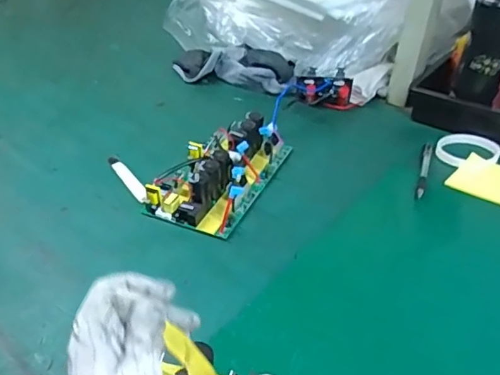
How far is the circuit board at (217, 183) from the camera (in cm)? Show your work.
Edge pixels: (258, 113), (176, 225)
Physical span ~ 20.8 cm
Span in the image = sqrt((258 - 176)**2 + (225 - 113)**2) = 139 px
Focal length ~ 490 px
Distance from the camera = focal length * physical span / span in the image = 490 * 20.8 / 139 = 73.3 cm
